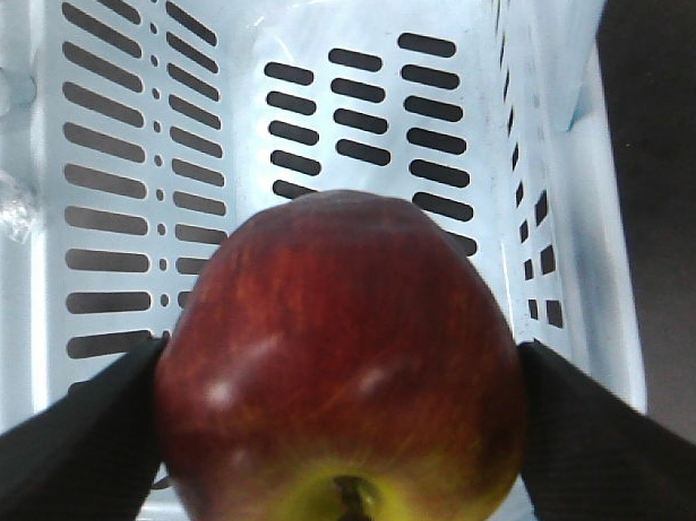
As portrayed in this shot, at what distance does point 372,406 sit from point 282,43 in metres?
0.299

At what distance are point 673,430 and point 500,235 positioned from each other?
119 millimetres

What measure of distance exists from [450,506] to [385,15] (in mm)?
291

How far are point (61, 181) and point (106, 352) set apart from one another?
6.7cm

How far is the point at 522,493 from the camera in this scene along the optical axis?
16.1cm

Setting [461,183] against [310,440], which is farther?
[461,183]

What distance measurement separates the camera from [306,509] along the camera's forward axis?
0.098 metres

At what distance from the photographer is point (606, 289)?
154 millimetres

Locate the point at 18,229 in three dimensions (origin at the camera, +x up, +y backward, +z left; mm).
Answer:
(11, -196, 113)

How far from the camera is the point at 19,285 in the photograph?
0.197m

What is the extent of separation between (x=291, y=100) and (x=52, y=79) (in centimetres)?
14.7

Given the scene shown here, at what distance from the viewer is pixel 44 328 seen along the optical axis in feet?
0.649

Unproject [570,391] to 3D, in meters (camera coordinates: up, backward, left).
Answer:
(-0.022, -0.097, -0.038)

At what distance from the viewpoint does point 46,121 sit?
0.204m

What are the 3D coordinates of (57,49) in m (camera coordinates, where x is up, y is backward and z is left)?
(0.079, -0.211, 0.109)

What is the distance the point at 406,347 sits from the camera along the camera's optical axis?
3.54 inches

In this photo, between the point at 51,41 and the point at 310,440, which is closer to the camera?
the point at 310,440

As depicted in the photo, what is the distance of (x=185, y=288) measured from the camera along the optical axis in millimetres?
266

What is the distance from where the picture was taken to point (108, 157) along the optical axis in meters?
0.229

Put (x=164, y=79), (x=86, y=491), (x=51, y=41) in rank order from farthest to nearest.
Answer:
(x=164, y=79) > (x=51, y=41) > (x=86, y=491)

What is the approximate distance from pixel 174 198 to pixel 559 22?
0.595ft

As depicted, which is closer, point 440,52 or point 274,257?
point 274,257

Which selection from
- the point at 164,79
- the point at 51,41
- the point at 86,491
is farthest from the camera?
the point at 164,79
